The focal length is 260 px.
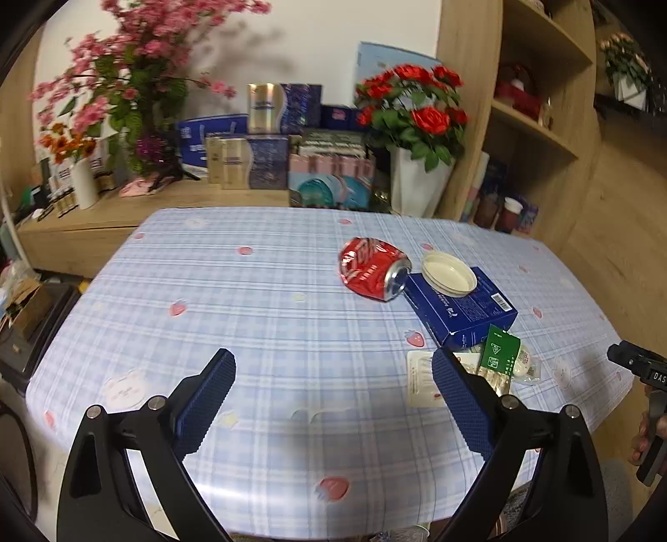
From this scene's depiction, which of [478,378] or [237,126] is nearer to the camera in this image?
[478,378]

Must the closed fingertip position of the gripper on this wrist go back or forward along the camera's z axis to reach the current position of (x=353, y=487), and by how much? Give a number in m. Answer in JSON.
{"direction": "forward", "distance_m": 0.041}

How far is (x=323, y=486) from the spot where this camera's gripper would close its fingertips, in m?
0.16

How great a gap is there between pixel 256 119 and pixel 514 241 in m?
0.84

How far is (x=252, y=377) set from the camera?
25.2 centimetres

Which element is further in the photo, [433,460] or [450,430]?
[450,430]

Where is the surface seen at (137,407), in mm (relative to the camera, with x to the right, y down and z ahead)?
(-210, 141, 191)

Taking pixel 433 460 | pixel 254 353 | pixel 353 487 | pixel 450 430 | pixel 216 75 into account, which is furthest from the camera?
pixel 216 75

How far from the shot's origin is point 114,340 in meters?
0.25

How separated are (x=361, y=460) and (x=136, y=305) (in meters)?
0.36

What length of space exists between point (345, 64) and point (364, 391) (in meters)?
0.92

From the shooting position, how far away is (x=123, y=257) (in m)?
0.38

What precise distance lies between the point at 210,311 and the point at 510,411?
33.7 centimetres

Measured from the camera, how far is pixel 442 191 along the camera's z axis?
0.62 meters

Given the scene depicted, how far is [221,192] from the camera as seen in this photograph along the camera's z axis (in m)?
0.70

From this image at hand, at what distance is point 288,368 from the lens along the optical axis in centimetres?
26.7

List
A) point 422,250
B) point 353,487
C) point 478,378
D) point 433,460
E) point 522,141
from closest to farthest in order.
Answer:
point 478,378, point 353,487, point 433,460, point 422,250, point 522,141

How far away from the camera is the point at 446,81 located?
0.43 meters

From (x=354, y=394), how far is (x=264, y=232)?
0.35 m

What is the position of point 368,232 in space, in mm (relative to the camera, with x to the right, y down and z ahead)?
(76, -92, 522)

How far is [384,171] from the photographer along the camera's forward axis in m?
0.77

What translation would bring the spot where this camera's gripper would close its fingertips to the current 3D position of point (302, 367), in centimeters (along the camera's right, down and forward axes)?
(-3.2, 6.5, 13.9)

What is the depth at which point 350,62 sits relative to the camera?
63.7 centimetres

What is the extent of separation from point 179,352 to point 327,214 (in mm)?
418

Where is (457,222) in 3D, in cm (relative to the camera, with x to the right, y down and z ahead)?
(34.2, -14.7, 62.7)

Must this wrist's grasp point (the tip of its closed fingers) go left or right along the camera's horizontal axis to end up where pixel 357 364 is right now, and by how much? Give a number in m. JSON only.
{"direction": "right", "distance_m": 0.029}
